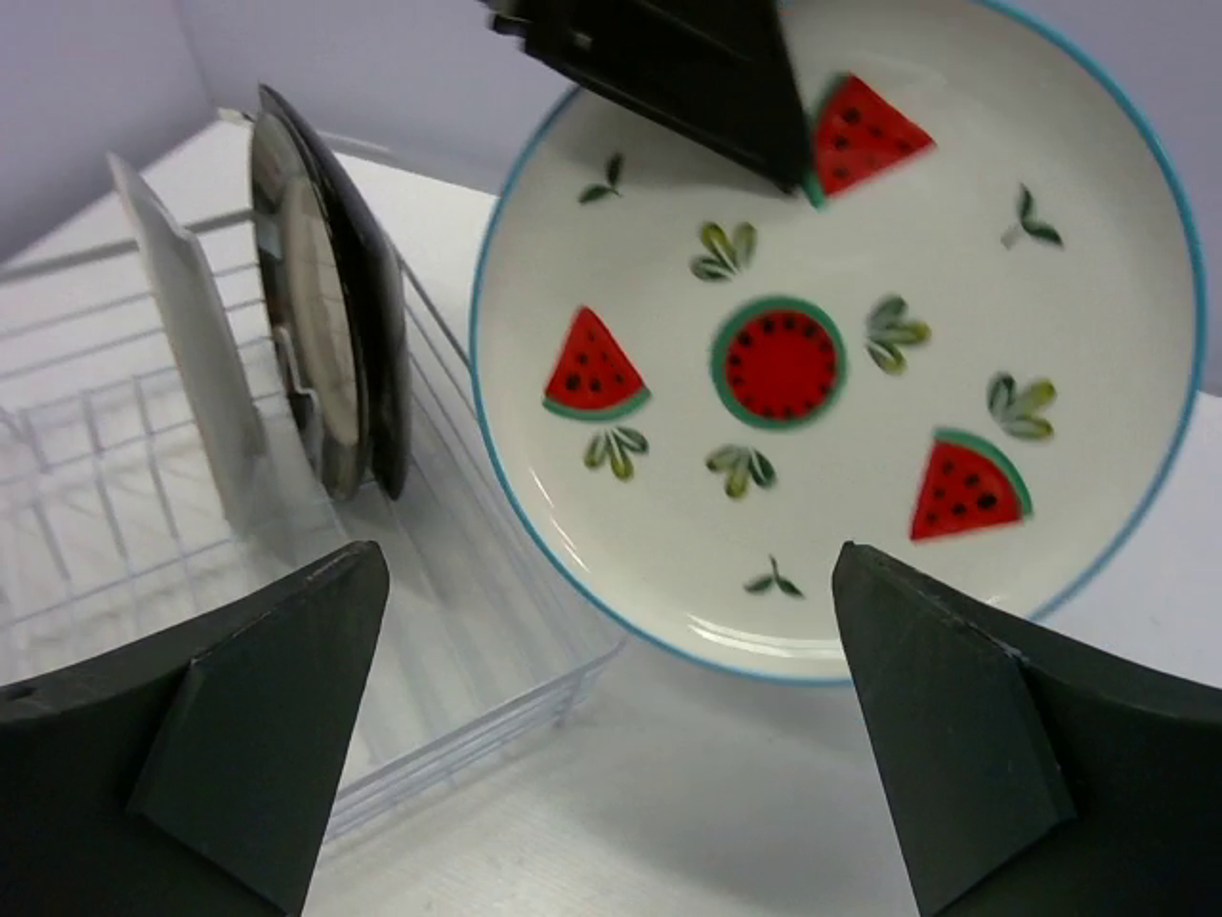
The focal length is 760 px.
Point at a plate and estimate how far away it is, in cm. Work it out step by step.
Position in the image: (927, 358)
Endpoints: (489, 446), (1191, 222)
Size in the image = √((1191 - 489)² + (446 - 222)²) = 737 px
Actual size ≈ 20.8 cm
Depth = focal length × actual size / size in the image = 760 × 20.8 / 737 = 21.4 cm
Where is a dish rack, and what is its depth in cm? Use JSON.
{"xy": [121, 545], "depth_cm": 46.3}
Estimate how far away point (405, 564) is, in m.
0.465
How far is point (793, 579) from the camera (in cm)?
24.0
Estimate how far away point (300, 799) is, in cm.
11.1
